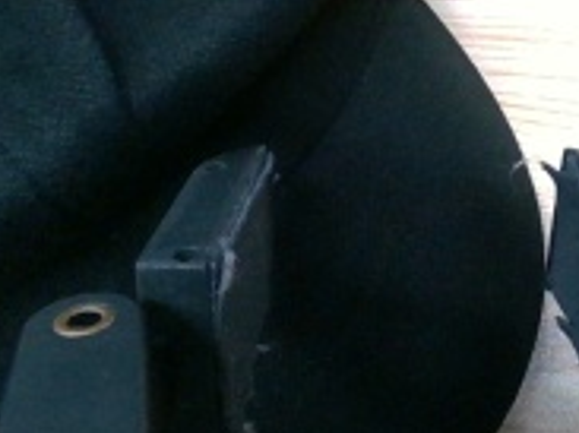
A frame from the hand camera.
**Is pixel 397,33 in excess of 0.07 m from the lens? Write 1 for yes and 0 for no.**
1

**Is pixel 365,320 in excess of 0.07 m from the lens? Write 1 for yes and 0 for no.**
1

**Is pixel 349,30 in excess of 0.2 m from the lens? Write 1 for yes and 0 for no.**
0

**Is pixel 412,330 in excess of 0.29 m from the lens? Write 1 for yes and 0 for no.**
0

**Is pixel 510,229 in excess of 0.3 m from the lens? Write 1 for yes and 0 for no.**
0

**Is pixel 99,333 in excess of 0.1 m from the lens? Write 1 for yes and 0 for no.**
0

